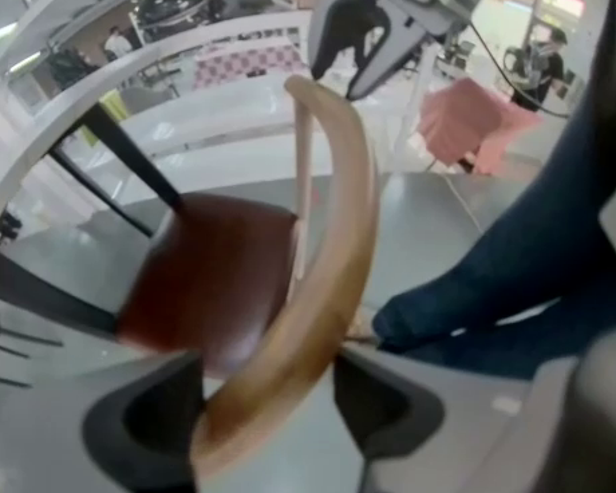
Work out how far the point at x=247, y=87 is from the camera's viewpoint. 0.936 meters
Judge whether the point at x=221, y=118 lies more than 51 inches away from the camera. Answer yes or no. no
